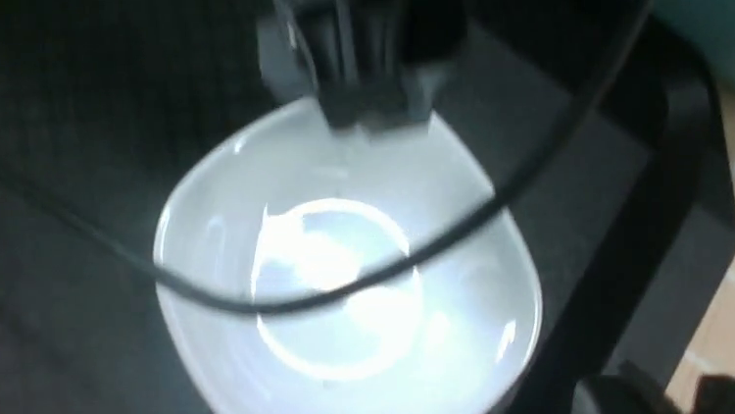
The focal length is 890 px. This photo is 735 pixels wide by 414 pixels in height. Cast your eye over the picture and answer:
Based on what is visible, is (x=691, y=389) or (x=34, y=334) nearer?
(x=34, y=334)

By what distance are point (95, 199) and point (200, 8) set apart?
85mm

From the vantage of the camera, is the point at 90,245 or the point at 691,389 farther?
the point at 691,389

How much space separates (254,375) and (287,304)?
0.092 feet

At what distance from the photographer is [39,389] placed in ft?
0.99

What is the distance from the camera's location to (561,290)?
365 mm

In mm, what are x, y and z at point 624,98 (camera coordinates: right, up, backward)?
(110, 46, -386)

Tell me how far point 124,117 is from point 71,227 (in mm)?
45

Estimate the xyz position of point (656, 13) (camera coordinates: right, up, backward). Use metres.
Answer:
(0.116, 0.078, -0.364)

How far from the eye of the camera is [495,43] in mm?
380

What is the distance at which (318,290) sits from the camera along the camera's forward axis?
332mm

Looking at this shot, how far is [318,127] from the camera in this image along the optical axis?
0.32 meters

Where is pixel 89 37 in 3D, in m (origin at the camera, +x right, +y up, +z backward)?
(-0.104, 0.063, -0.329)

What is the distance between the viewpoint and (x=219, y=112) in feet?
1.10

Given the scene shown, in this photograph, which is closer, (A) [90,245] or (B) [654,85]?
(A) [90,245]

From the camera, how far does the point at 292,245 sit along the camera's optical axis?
0.33 metres

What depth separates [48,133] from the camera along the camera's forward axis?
31.8 cm

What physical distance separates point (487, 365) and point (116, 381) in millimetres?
130

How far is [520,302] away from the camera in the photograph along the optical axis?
12.50 inches

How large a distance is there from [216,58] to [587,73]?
16.0 centimetres

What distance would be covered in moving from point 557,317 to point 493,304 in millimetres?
51
